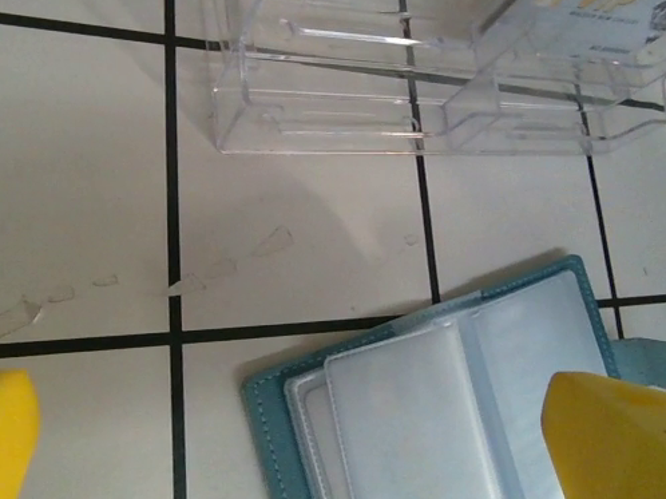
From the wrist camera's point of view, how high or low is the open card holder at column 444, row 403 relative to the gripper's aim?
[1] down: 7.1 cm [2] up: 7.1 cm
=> [1]
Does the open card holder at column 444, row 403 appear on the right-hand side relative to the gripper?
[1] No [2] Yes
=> [2]
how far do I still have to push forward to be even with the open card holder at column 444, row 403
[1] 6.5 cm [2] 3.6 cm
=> [1]
